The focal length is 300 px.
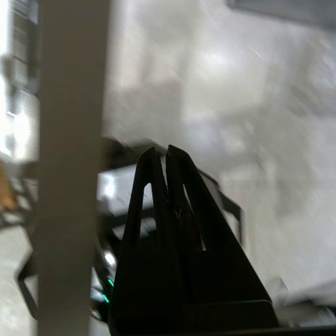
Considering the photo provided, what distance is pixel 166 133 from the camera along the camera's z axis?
94.2 cm

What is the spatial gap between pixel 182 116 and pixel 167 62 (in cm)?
16.5

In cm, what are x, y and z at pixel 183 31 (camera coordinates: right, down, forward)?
(4.0, -37.6, 84.1)

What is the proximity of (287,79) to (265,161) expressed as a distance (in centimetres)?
26.8

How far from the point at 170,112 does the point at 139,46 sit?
20.8 cm

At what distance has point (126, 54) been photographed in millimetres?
815

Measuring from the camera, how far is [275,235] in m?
1.150

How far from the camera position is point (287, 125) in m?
1.024

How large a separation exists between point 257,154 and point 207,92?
0.930 feet

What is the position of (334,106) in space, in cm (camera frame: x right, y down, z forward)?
(53.7, -19.9, 102.5)

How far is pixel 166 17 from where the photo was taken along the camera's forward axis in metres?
0.811

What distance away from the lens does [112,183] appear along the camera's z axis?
62.2 cm

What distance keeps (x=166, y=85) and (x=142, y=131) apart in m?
0.152

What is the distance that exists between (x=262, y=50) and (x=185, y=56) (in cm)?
23.7

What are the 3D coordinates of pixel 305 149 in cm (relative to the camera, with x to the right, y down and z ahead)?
(46.4, -6.3, 106.9)

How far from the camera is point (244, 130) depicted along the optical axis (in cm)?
99.7

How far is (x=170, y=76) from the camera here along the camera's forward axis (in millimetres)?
877

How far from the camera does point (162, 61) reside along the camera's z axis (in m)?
0.853
